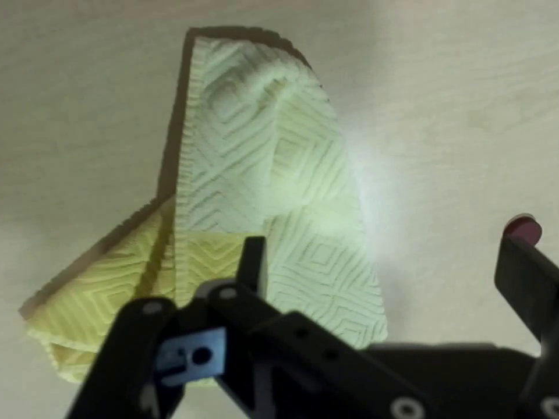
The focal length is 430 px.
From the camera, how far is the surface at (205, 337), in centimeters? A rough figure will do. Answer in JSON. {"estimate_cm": 11}
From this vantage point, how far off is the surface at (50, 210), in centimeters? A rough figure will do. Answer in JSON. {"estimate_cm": 37}
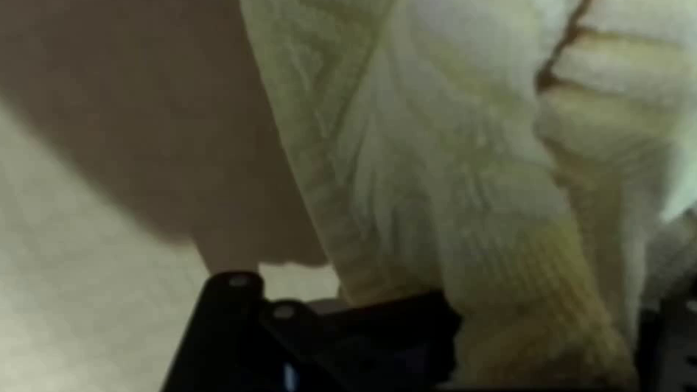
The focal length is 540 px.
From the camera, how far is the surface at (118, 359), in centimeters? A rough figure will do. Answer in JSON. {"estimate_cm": 18}
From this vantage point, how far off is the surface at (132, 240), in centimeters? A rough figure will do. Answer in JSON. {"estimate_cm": 16}
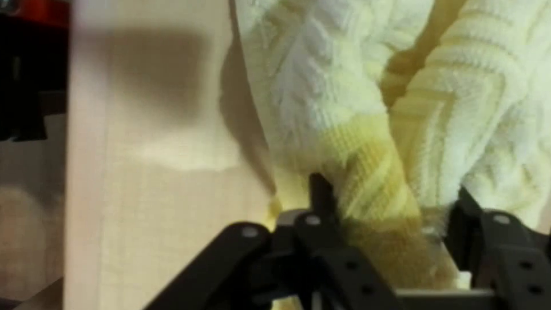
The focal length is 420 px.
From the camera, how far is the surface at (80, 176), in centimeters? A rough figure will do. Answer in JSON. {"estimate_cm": 23}
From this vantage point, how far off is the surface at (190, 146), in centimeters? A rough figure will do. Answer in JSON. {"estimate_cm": 21}
